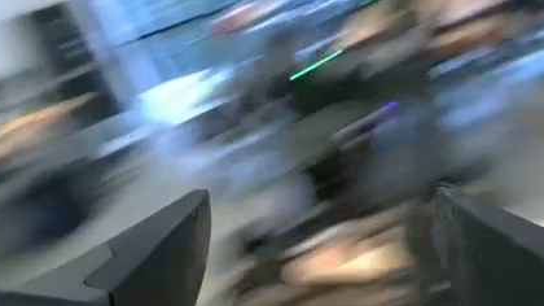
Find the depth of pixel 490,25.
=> Maybe 296.2 centimetres.
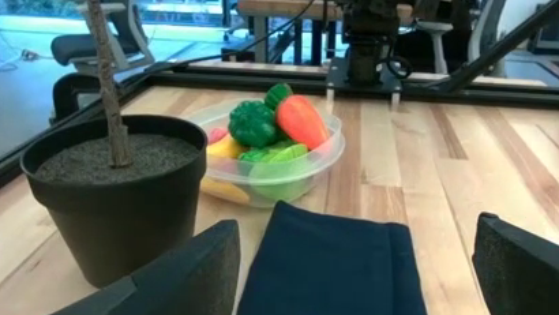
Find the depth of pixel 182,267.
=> Maybe 7.9 centimetres.
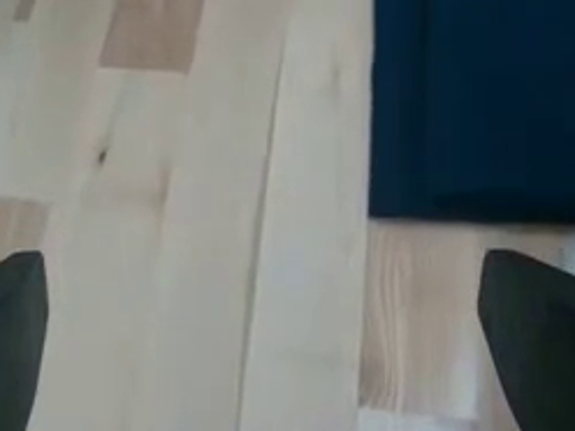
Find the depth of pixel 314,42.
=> Maybe 36.7 centimetres.
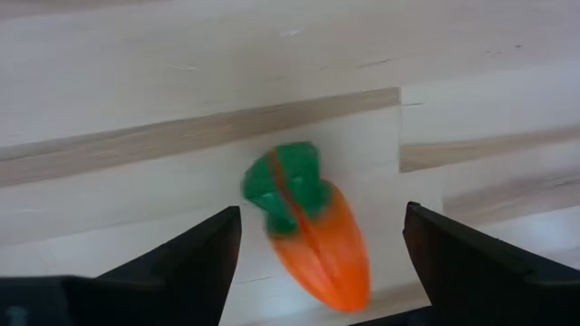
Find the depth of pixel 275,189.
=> Maybe 11.3 centimetres.
